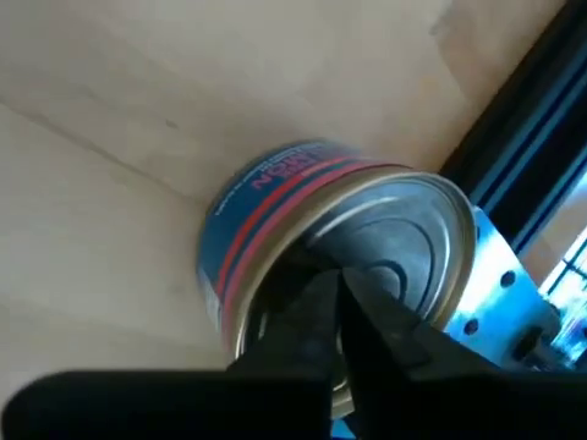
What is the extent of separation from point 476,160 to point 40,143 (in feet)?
0.470

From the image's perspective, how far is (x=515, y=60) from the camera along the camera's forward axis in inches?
6.09

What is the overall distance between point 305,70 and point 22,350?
112mm

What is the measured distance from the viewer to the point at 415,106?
0.461 feet

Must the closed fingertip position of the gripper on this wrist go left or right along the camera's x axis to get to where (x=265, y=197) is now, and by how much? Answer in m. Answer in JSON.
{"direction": "left", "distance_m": 0.020}

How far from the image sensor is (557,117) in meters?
0.156

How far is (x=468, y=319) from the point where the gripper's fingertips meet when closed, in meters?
0.080

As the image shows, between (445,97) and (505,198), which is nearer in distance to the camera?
(445,97)

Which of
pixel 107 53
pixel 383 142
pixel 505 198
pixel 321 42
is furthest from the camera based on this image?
pixel 505 198

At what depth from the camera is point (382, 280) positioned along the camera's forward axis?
0.368 ft

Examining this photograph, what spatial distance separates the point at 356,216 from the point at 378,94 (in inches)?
2.08

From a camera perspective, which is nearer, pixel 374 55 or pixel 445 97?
pixel 374 55

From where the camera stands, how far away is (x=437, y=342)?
6.4 cm

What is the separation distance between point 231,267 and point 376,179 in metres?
0.042

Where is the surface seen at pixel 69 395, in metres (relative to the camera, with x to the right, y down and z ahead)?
(-0.020, 0.016, 0.036)

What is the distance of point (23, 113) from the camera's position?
0.088m

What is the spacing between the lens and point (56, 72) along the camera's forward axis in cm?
8.8

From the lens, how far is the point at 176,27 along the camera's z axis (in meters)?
0.095

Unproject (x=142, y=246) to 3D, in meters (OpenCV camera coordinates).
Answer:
(-0.043, 0.008, 0.115)

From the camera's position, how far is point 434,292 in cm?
12.5

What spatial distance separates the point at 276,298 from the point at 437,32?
0.103 meters

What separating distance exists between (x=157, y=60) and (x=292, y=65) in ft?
0.122

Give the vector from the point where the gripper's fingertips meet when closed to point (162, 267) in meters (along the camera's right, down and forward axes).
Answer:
(-0.053, -0.004, 0.012)

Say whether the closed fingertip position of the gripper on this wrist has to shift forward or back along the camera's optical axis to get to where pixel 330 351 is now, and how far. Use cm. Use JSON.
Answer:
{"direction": "back", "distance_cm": 4.8}

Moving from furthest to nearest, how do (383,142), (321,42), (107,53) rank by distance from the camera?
1. (383,142)
2. (321,42)
3. (107,53)

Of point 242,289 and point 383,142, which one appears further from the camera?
point 383,142

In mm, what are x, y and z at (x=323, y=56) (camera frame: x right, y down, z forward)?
(9, -48, 116)
